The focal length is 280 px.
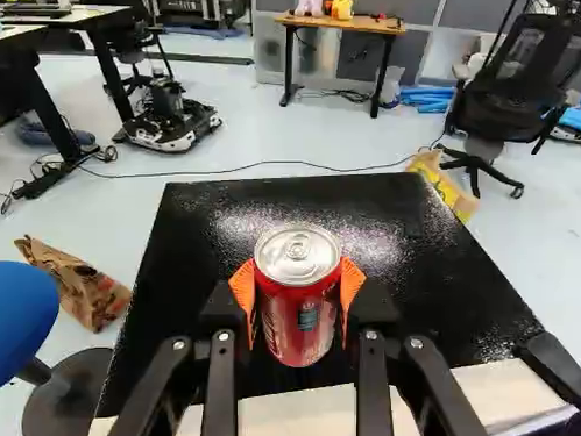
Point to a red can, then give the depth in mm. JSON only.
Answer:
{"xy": [298, 315], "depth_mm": 174}

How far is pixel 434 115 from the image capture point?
2736 millimetres

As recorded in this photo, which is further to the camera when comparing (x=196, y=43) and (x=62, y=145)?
(x=196, y=43)

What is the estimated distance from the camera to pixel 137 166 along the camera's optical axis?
188.9 cm

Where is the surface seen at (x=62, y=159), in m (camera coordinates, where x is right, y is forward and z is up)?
(-1.550, 1.910, 0.394)

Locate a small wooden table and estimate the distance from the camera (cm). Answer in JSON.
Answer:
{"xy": [340, 24], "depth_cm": 212.6}

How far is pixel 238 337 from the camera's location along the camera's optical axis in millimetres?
128

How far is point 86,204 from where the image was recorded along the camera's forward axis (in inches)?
63.22

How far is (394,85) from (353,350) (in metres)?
3.026

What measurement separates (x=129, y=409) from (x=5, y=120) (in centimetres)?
345.1

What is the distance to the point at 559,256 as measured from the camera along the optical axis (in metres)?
1.434

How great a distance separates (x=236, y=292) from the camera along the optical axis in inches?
6.03

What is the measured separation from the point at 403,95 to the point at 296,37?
3.911 feet

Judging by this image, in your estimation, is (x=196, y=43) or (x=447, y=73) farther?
(x=196, y=43)

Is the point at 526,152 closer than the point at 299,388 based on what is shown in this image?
No

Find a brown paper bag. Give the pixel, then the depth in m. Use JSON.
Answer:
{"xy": [75, 281], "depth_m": 0.957}

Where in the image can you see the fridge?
(331, 222)

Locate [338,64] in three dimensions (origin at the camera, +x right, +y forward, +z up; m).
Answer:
(0.479, 2.795, 1.533)

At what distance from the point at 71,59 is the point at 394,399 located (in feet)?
15.904

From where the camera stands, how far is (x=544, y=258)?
55.88 inches

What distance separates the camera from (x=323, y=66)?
2839mm
